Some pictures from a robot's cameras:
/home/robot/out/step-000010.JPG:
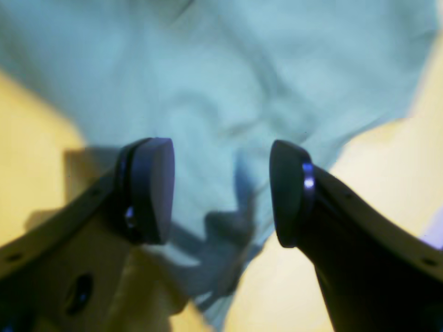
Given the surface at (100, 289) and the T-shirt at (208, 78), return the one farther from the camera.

The T-shirt at (208, 78)

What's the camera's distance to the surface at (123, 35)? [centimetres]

12.1 centimetres

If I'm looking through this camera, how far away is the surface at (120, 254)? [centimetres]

8.7 centimetres

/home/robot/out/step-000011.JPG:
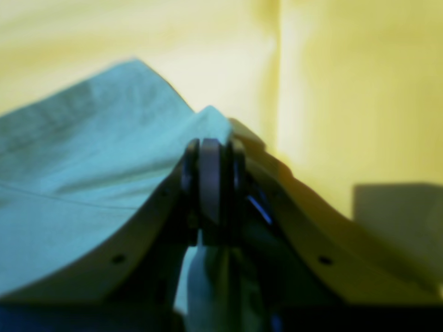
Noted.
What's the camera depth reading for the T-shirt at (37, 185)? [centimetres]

16.0 centimetres

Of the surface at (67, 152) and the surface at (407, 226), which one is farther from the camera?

The surface at (67, 152)

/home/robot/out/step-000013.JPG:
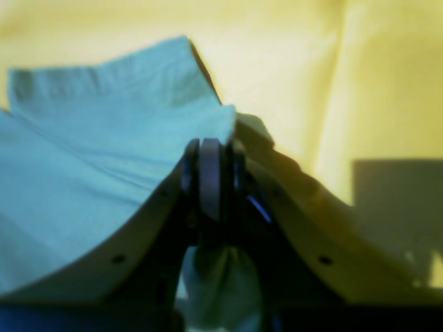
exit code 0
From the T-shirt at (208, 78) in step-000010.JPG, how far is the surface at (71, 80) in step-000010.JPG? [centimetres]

6.9 centimetres

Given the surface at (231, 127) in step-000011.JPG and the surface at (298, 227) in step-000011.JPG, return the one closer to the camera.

The surface at (298, 227) in step-000011.JPG

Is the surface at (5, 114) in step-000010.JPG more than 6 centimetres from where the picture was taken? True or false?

True

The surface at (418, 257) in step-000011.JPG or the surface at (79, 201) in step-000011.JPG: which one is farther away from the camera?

The surface at (79, 201) in step-000011.JPG

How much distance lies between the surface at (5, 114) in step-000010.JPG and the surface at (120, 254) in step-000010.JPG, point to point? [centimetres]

8.3 centimetres

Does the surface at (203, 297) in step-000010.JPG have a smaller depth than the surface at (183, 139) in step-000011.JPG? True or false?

False

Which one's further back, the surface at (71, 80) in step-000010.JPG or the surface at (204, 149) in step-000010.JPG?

The surface at (204, 149) in step-000010.JPG

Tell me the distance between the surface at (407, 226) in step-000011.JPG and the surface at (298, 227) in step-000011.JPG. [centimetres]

8.7 centimetres

